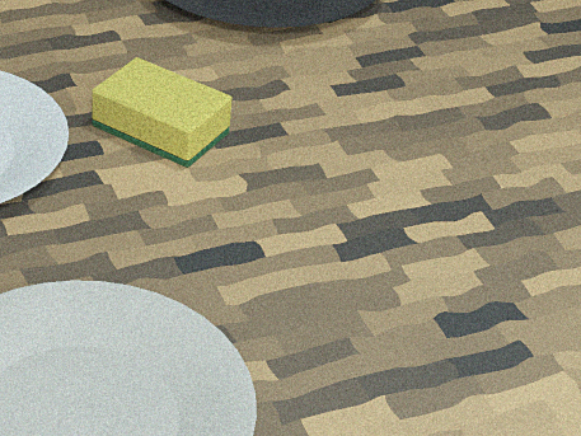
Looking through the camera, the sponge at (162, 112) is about 111 centimetres away.
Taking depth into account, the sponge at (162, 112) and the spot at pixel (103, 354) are 23 centimetres apart.
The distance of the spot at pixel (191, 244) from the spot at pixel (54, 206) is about 11 centimetres.
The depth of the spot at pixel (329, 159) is 114 centimetres.
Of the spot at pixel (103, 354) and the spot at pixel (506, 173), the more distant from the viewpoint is the spot at pixel (506, 173).
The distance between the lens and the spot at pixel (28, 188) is 105 centimetres.
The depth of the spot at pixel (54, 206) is 106 centimetres.
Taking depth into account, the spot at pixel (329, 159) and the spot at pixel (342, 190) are 4 centimetres apart.
